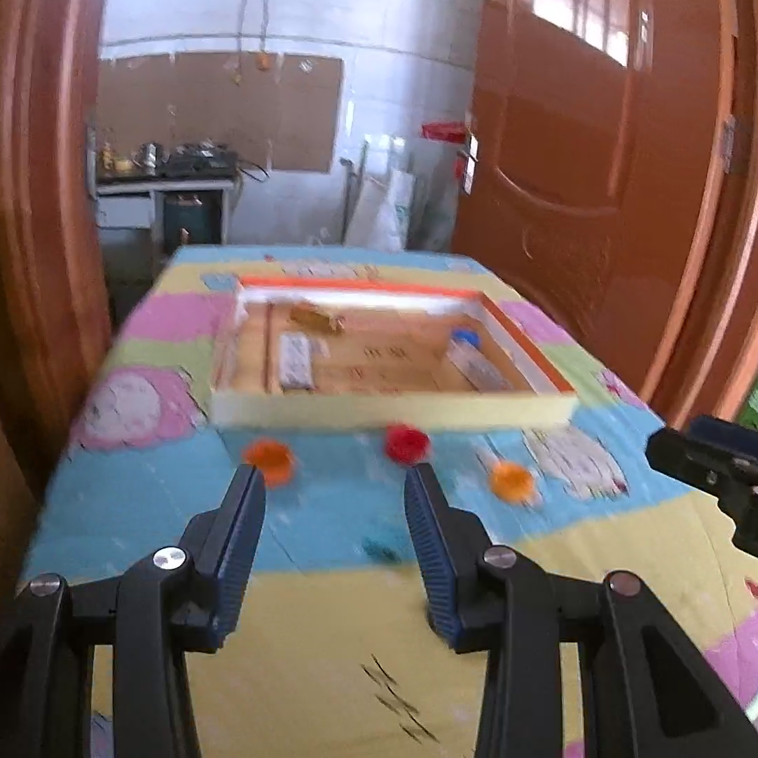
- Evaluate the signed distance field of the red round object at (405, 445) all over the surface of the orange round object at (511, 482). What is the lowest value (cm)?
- about 4.6 cm
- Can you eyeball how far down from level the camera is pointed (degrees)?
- about 31 degrees
